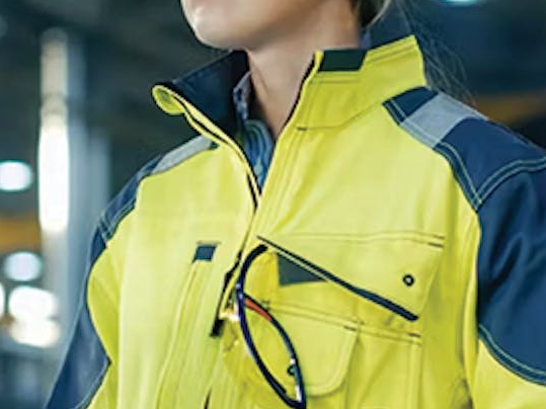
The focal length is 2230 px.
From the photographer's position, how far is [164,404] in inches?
90.6

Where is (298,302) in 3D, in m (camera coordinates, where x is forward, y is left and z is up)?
(2.25, -0.03, -0.10)

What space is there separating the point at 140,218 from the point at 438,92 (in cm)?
35

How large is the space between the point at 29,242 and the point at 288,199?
34.9 ft

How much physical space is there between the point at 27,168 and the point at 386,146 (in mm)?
10508

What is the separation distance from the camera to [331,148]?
233 centimetres

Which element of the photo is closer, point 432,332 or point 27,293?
point 432,332

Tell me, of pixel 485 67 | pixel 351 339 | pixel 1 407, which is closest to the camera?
pixel 351 339

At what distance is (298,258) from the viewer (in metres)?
2.25

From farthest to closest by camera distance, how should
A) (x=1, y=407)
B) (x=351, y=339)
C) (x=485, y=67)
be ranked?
1. (x=485, y=67)
2. (x=1, y=407)
3. (x=351, y=339)

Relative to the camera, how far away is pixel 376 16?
245cm

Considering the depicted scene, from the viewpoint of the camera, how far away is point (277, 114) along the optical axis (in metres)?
2.44

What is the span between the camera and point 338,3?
243 centimetres

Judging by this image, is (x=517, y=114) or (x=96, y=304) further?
(x=517, y=114)

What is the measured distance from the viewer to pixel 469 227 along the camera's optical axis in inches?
88.0

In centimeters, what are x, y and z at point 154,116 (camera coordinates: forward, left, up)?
(1208, 64, 47)

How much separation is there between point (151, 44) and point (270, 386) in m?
10.7

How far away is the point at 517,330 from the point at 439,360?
0.31 ft

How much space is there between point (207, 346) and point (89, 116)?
981 cm

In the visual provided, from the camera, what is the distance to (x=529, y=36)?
59.4ft

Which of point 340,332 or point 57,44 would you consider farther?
point 57,44

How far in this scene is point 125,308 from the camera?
94.6 inches

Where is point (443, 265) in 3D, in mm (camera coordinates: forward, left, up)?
(2239, -170, -61)
